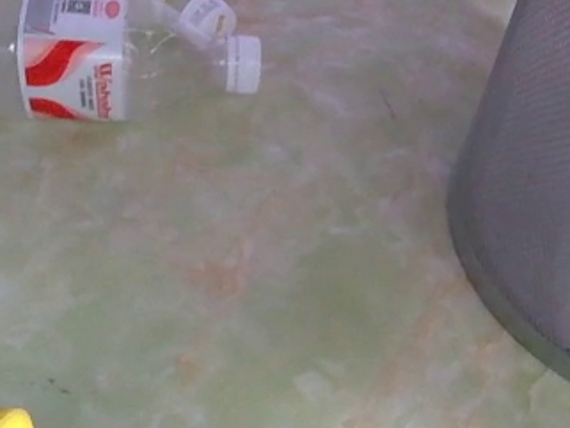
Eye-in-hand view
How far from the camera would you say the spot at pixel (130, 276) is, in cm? 34.0 cm
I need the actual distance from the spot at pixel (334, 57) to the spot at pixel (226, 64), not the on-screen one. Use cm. 10.3 cm
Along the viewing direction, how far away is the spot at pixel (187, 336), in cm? 32.5 cm
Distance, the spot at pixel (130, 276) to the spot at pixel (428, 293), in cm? 14.8 cm
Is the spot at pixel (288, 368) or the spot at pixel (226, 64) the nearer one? the spot at pixel (288, 368)
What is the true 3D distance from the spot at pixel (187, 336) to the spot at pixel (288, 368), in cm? 4.8 cm
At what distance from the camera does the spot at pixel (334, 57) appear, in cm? 45.5 cm
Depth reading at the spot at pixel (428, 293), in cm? 35.5 cm
